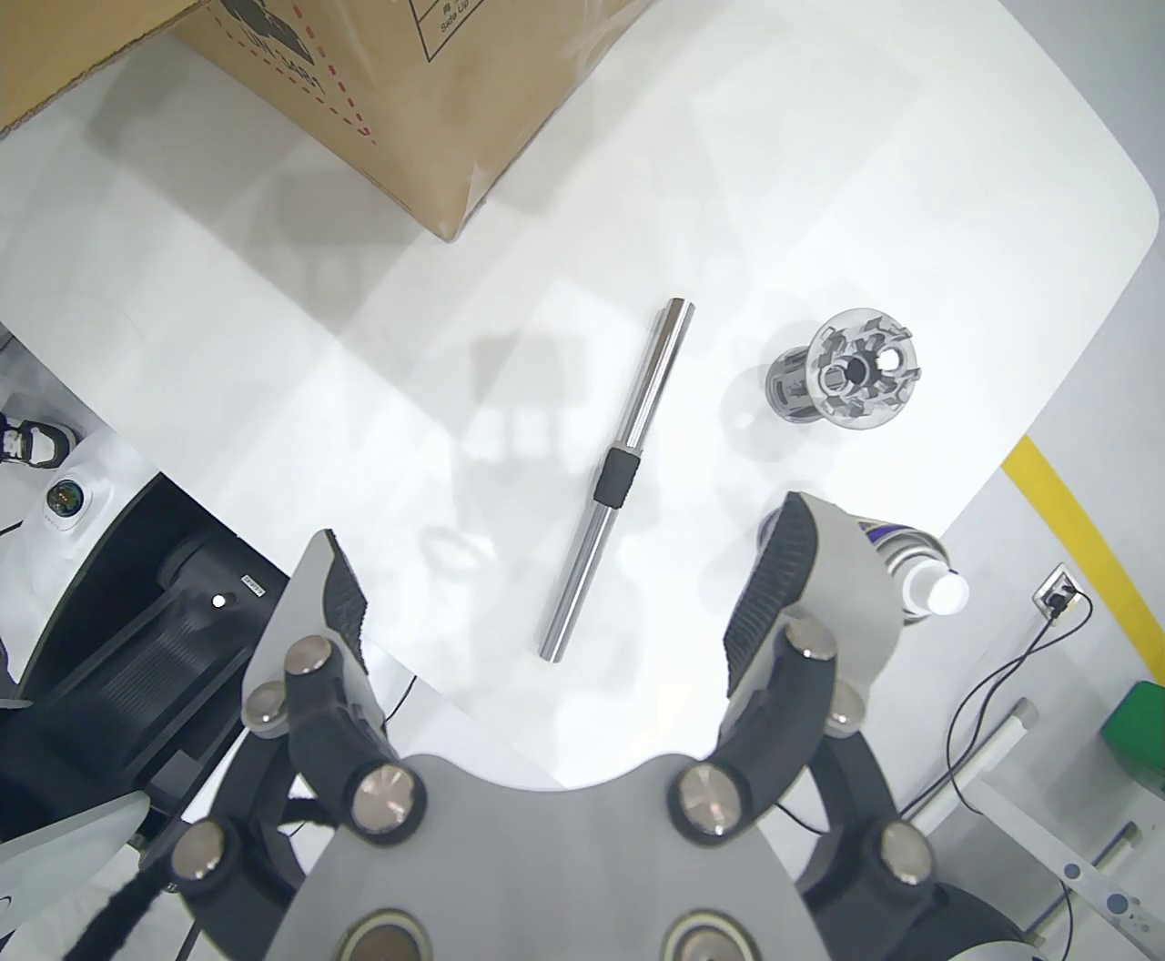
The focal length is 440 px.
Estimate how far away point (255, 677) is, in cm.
8.4
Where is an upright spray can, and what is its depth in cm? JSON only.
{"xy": [916, 573], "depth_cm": 16.8}
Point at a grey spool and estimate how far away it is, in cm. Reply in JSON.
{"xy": [839, 377], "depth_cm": 21.0}
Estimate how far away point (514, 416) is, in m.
0.263
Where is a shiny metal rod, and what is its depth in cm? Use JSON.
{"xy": [618, 473], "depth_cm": 25.0}
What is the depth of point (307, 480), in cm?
26.2
